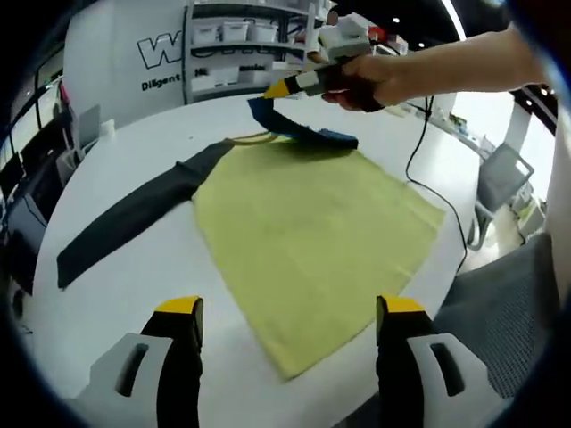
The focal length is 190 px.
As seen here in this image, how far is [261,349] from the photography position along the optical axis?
0.433 feet

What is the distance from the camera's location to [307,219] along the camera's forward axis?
0.810 ft

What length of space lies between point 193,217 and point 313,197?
0.574ft

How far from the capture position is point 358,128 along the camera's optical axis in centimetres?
57.9

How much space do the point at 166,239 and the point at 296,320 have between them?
0.182 meters

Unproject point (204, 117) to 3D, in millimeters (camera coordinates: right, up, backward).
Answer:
(-307, 352, -578)

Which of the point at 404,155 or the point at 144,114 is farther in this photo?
the point at 144,114

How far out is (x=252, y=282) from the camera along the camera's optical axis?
7.06 inches

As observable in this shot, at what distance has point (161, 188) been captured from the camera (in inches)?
10.34

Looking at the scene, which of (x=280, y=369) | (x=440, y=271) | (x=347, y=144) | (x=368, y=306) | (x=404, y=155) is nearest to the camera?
(x=280, y=369)

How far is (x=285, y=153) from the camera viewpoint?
371 mm

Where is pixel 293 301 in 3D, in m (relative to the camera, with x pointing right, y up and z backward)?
(0.005, -0.084, -0.168)

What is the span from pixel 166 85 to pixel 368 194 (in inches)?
105.22

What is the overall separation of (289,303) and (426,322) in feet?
0.415

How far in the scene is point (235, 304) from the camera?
6.32 inches

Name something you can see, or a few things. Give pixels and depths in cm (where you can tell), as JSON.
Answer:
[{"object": "blue sleeve", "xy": [291, 127]}, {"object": "brown-edged collar", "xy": [252, 137], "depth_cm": 42.2}, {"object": "black sleeve", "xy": [125, 219]}, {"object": "smooth white table", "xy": [107, 303]}]

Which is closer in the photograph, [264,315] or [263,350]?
[263,350]

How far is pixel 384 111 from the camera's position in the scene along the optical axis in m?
1.059
